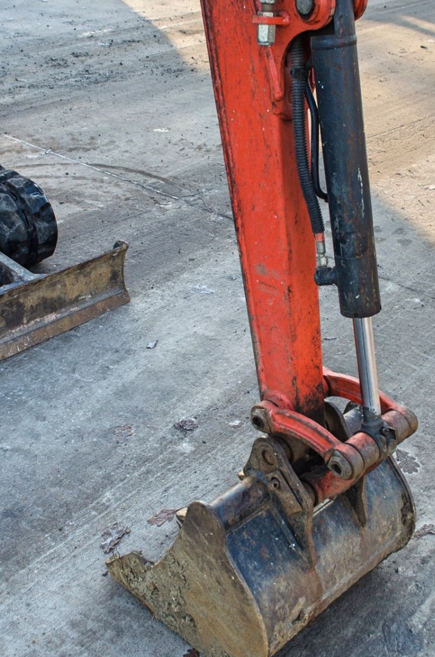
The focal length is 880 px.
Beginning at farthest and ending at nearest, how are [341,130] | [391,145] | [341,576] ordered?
1. [391,145]
2. [341,576]
3. [341,130]

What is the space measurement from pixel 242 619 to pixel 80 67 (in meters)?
6.81

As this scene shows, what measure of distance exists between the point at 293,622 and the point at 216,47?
1.54m

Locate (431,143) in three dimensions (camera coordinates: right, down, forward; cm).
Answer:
(161, -139, 651)

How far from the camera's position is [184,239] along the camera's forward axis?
5114 mm

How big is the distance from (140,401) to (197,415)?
0.88ft

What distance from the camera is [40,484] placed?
3.33 m

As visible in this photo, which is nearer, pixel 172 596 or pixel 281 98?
pixel 281 98

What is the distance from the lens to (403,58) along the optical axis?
28.3 ft

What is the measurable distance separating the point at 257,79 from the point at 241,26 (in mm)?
129

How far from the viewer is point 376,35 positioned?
9392mm

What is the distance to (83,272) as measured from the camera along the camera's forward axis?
167 inches

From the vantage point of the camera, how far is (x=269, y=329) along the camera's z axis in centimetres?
242

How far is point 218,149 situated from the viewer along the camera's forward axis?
6.36 m

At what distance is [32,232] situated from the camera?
4492mm

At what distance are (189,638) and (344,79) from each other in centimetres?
167

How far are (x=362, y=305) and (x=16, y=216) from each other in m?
2.68

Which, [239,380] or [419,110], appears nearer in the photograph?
[239,380]

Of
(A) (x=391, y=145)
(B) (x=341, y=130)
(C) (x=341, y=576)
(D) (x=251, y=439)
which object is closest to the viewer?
(B) (x=341, y=130)

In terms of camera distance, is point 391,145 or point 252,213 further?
point 391,145

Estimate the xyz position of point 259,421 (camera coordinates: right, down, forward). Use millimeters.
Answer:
(117, 258, 2462)

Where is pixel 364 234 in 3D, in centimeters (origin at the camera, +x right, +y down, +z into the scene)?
(35, -22, 209)

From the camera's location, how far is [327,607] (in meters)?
2.67
